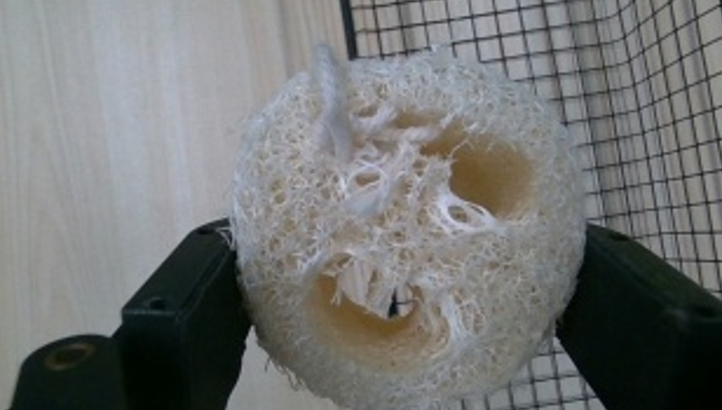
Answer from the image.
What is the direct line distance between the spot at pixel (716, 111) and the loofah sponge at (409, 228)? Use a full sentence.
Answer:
A straight line from the spot at pixel (716, 111) to the loofah sponge at (409, 228) would be 276 mm long.
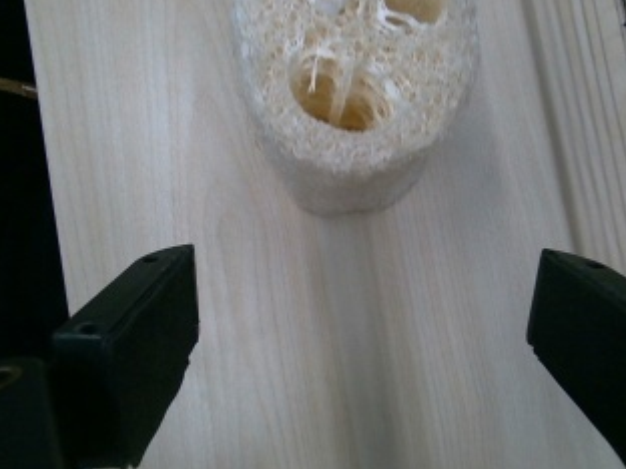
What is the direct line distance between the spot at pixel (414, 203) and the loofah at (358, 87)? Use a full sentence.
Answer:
A straight line from the spot at pixel (414, 203) to the loofah at (358, 87) would be 81 mm long.
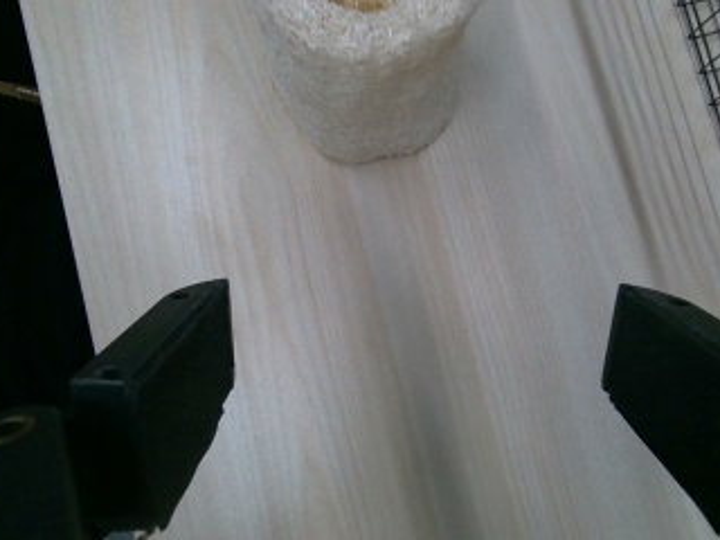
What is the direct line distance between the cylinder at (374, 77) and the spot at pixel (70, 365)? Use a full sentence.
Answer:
A straight line from the cylinder at (374, 77) to the spot at pixel (70, 365) would be 252 mm long.
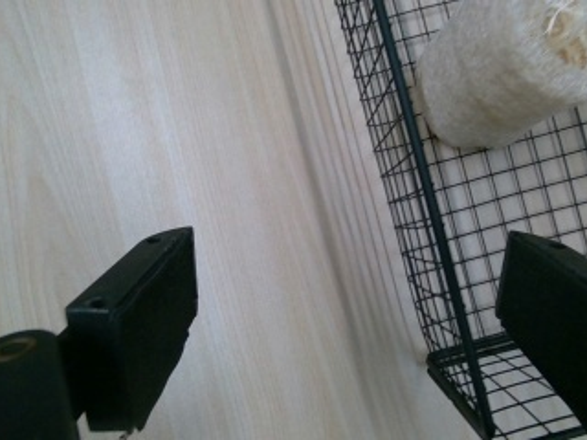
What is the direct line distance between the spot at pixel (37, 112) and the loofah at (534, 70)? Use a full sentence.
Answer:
A straight line from the spot at pixel (37, 112) to the loofah at (534, 70) would be 226 mm long.
